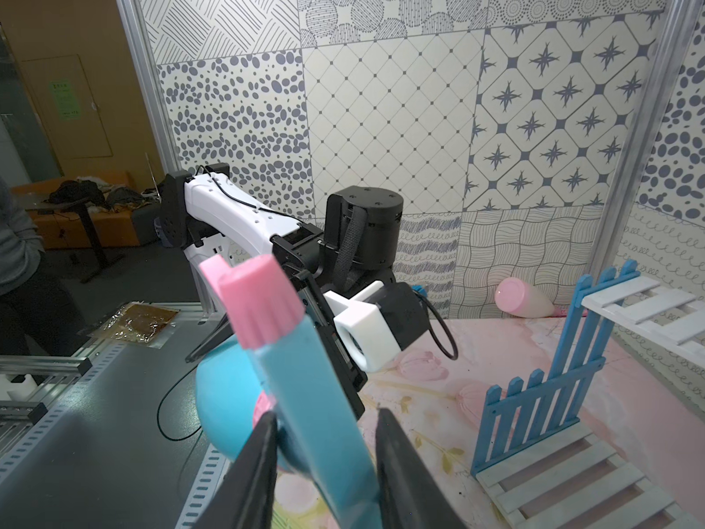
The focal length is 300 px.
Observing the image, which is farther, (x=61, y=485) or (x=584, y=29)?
(x=584, y=29)

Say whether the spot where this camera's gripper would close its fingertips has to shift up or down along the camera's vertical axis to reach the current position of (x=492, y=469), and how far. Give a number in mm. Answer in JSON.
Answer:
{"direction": "down", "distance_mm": 235}

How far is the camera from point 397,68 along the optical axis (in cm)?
60.1

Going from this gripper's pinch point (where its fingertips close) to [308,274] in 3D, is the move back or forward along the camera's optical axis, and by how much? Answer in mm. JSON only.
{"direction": "forward", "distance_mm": 141}

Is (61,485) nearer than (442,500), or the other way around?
(442,500)

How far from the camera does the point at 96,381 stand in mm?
624

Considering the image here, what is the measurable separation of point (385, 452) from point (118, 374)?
81.2cm

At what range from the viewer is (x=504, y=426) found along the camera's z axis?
45.5cm

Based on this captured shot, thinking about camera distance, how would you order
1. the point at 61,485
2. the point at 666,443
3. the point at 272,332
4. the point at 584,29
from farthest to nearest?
the point at 584,29 > the point at 666,443 > the point at 61,485 > the point at 272,332

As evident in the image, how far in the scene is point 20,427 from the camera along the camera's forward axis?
1.727 ft

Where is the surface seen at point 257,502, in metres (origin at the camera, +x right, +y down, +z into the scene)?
(-0.022, 0.051, 0.067)

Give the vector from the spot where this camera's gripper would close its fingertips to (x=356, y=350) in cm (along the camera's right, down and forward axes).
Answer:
(1.1, 0.0, 8.8)

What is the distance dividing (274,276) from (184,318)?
0.910 metres

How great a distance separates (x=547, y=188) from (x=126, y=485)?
98.2 centimetres

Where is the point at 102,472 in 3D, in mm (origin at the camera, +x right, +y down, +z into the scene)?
(-423, 328, 466)

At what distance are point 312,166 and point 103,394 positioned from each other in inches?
25.97

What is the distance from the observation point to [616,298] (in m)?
0.374

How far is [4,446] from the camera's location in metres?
0.495

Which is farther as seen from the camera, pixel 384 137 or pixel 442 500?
pixel 384 137

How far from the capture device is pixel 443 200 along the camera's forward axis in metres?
0.718

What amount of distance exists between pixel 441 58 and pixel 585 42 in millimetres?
263

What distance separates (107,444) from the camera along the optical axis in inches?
19.94

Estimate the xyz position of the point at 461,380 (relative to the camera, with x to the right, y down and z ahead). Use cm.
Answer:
(21.7, 21.9, 63.2)

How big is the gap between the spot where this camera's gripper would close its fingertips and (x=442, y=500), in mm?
42

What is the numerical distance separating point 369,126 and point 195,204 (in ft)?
1.343

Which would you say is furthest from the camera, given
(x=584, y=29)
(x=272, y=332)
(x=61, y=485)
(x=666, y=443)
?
(x=584, y=29)

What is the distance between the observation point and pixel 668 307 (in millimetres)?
356
